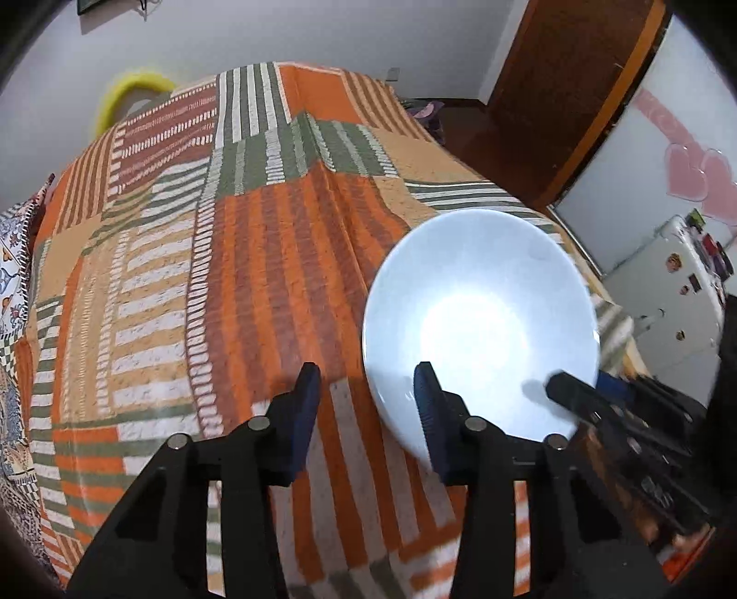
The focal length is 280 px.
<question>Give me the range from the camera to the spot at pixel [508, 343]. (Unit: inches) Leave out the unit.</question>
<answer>6.7</answer>
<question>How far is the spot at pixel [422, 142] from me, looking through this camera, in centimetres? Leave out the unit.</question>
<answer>36.4</answer>
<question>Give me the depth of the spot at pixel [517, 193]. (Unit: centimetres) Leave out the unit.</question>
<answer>127.0</answer>
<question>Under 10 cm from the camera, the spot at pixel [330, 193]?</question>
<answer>No</answer>
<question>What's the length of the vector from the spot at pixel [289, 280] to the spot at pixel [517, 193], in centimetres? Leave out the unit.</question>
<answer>147.4</answer>
